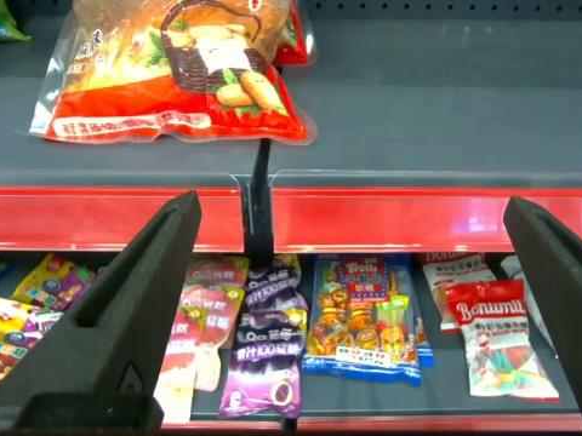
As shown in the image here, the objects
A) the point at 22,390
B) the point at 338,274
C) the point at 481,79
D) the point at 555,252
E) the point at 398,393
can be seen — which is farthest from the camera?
the point at 338,274

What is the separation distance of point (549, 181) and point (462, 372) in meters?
0.385

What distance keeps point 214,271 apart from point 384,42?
16.36 inches

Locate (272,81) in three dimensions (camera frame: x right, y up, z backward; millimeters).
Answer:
(-12, 88, -261)

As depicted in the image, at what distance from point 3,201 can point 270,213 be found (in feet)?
0.512

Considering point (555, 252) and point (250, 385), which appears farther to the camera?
point (250, 385)

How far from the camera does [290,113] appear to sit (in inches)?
10.46

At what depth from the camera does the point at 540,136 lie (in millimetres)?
267

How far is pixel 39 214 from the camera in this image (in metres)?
0.247

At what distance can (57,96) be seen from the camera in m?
0.278

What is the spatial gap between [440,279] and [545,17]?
38.1cm

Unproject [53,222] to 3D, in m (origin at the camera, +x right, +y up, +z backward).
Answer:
(-0.140, -0.003, -0.248)

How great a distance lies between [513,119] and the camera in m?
0.284

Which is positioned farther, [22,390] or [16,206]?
[16,206]

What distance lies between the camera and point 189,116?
26.4 centimetres

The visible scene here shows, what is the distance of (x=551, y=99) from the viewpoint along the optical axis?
30.6 cm

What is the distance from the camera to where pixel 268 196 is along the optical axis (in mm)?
233

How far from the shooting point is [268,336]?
0.558m

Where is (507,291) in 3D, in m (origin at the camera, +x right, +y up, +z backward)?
(0.329, -0.112, -0.578)

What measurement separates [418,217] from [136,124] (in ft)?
0.618

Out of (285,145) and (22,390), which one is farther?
(285,145)

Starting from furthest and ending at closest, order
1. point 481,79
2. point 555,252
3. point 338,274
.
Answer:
1. point 338,274
2. point 481,79
3. point 555,252

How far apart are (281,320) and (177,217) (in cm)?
48.4
